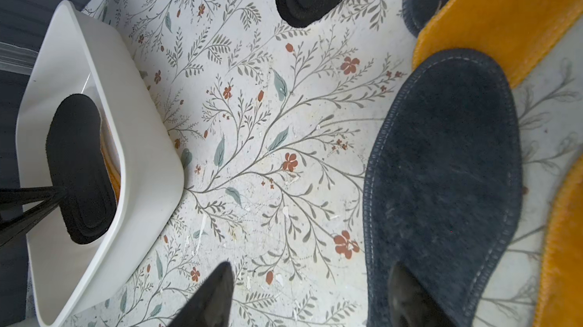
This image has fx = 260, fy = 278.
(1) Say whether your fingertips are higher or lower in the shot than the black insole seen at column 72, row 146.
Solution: lower
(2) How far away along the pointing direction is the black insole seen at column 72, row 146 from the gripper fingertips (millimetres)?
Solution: 255 millimetres
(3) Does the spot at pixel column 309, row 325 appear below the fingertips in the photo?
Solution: yes
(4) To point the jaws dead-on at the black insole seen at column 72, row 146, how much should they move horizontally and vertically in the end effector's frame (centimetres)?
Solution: left: 34 centimetres, down: 10 centimetres
